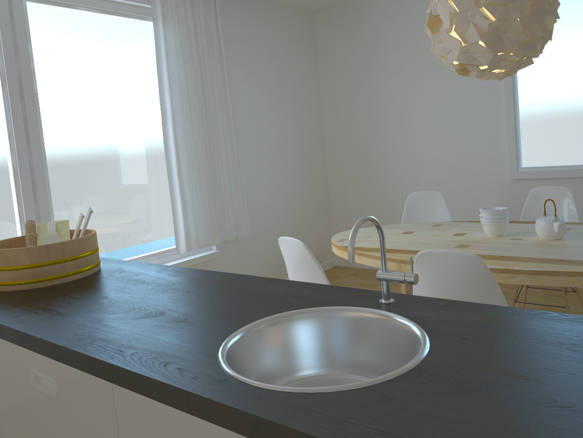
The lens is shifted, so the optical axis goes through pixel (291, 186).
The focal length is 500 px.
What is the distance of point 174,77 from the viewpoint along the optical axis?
12.5ft

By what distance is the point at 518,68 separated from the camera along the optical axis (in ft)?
8.45

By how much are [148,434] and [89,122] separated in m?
2.89

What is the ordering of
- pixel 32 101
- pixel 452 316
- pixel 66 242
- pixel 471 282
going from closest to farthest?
1. pixel 452 316
2. pixel 66 242
3. pixel 471 282
4. pixel 32 101

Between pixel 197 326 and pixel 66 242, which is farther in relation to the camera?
pixel 66 242

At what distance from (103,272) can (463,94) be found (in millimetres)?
3618

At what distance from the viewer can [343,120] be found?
207 inches

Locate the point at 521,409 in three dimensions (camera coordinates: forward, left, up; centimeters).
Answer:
(68, -31, -30)

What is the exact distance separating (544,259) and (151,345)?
189 centimetres

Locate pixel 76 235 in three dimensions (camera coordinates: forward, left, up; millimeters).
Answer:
(1923, 823, -183)

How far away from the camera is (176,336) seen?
1.08m

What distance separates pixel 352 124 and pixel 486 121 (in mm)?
1353

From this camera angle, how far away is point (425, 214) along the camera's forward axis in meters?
3.91

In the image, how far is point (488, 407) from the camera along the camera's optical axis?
695 millimetres

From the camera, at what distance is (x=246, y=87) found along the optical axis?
4.50 metres

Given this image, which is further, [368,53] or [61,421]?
[368,53]

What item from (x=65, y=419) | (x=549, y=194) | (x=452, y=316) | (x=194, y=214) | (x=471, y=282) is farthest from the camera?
(x=194, y=214)

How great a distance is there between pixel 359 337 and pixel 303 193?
399 centimetres

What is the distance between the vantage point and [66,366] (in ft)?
3.56

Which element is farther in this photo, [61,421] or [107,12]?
[107,12]

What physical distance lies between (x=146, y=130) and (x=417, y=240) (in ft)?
7.00

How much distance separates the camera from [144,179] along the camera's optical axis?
12.3 feet

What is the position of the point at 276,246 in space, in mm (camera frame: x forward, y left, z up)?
(4775, 138, -558)
